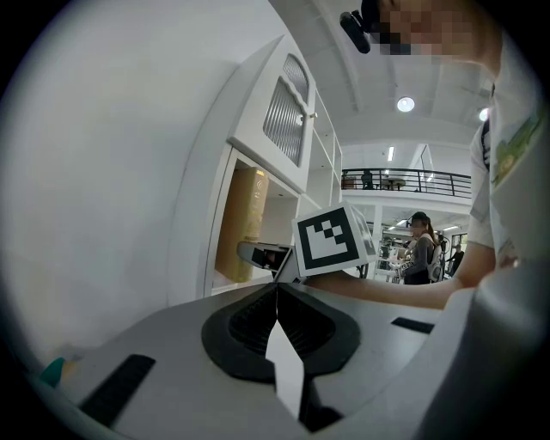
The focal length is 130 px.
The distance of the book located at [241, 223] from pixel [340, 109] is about 354 cm.
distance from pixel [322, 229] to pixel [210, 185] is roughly 19 cm
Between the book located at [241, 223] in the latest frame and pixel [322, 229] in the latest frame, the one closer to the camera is pixel [322, 229] in the latest frame.
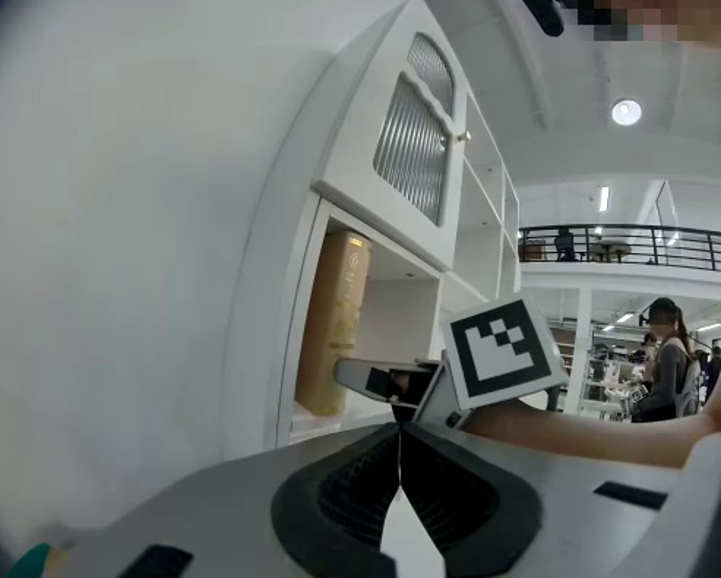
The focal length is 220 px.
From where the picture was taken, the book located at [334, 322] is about 25 cm away.
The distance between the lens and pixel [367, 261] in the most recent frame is 29 cm.
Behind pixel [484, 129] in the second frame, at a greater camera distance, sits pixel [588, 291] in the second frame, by 195 cm.
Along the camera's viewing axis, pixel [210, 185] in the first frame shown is 20 cm out.
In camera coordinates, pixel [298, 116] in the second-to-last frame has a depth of 37 cm.
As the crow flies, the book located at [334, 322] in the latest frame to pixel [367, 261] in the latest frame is 9 cm.
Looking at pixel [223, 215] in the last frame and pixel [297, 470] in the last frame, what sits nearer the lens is pixel [297, 470] in the last frame.
